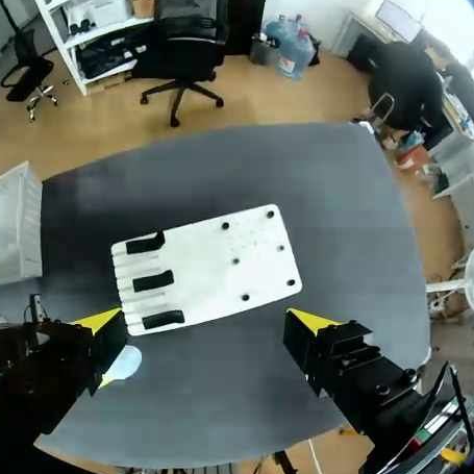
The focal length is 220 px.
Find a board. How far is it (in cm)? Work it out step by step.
Location: (226, 258)
Edge pixels: (194, 223), (218, 318)
Apparent size = √((218 − 194)² + (318 − 223)²) = 98 px
True size ≈ 15.9 cm
Depth = focal length × true size / apparent size = 220 × 15.9 / 98 = 35.7 cm
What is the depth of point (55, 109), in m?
1.371
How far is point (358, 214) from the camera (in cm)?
38.4
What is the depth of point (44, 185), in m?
0.388
